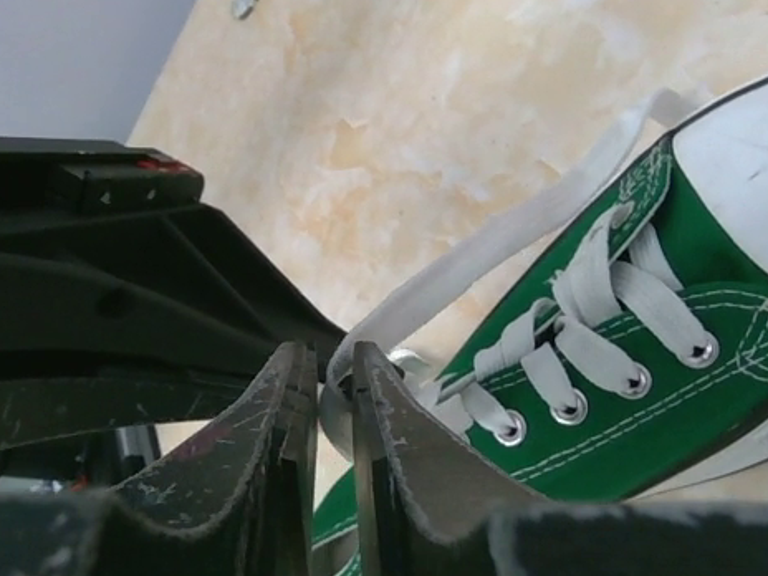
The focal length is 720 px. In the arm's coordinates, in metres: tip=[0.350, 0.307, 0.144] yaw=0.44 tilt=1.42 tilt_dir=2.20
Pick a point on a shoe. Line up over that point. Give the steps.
Shoe: pixel (755, 278)
Spot straight below the gripper: (531, 411)
Error right in the image ≈ 0.058 m
Error up in the image ≈ 0.022 m
Image right, in the arm's axes = (cos(yaw), sin(yaw)) = (cos(0.44), sin(0.44)) = (0.905, 0.426)
Image up, in the arm's axes = (-sin(yaw), cos(yaw)) = (-0.426, 0.905)
Move = error right × image right + error up × image up = 0.058 × (0.905, 0.426) + 0.022 × (-0.426, 0.905) = (0.043, 0.045) m
Target = tip + move = (0.350, 0.307) + (0.043, 0.045) = (0.393, 0.352) m
Length of the move = √(0.043² + 0.045²) = 0.062 m
Lined up already (within 0.02 m)? 0.062 ≥ 0.02, so no
